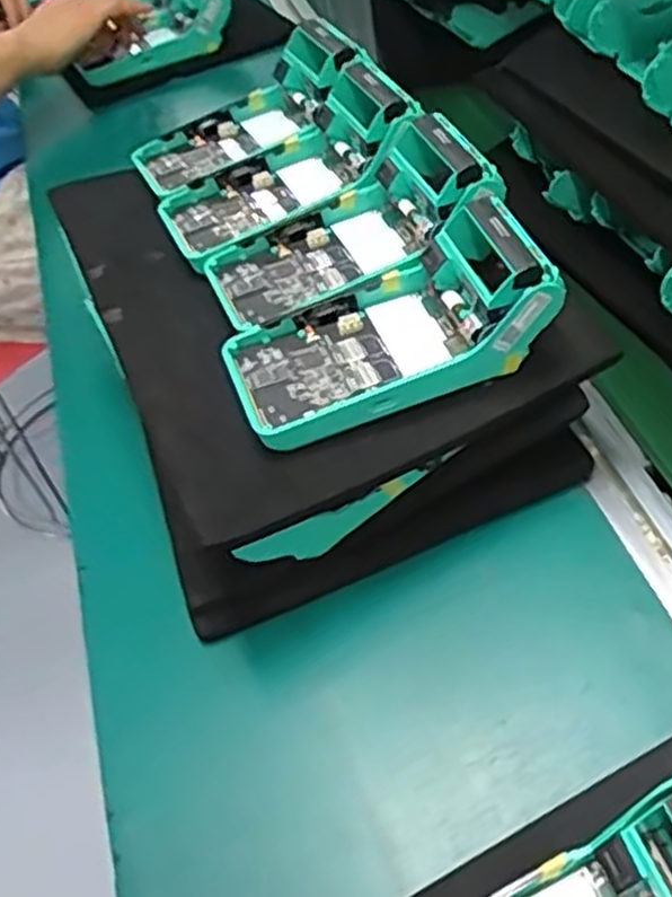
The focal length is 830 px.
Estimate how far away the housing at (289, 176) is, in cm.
53.7
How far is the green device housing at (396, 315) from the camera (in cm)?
43.7
